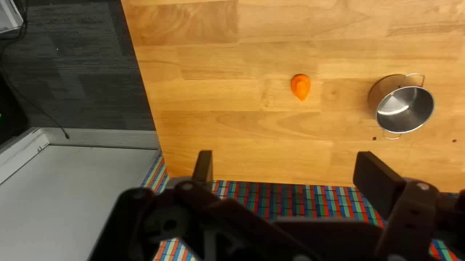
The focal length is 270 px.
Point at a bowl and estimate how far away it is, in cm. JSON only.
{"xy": [404, 110], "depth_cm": 53.8}
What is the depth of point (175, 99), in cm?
61.9
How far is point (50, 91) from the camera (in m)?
1.68
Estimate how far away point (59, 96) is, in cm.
168.7
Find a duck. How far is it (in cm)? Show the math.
Location: (300, 87)
Edge pixels: (300, 74), (300, 100)
Span in pixels = 100 - 74 = 26 px
True span ≈ 5.3 cm
Depth = focal length · true span / span in pixels = 270 · 5.3 / 26 = 55.0 cm
